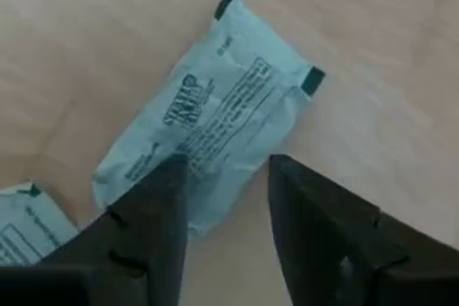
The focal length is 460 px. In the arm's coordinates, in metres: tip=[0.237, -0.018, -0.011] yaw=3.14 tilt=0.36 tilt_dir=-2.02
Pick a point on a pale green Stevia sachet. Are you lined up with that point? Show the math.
Pale green Stevia sachet: pixel (213, 113)
Spot straight below the gripper: (226, 171)
Gap right in the picture ≈ -0.003 m
Gap up in the picture ≈ 0.014 m
Picture right, in the arm's axes = (cos(yaw), sin(yaw)) = (cos(3.14), sin(3.14)) = (-1.000, 0.002)
Picture up, in the arm's axes = (-sin(yaw), cos(yaw)) = (-0.002, -1.000)
Move = gap right · picture right + gap up · picture up = -0.003 · (-1.000, 0.002) + 0.014 · (-0.002, -1.000) = (0.003, -0.014) m
Target = tip + move = (0.237, -0.018) + (0.003, -0.014) = (0.240, -0.032) m
Distance to move = √(0.003² + (-0.014)²) = 0.014 m
Lined up (within 0.02 m)? 0.014 < 0.02, so yes
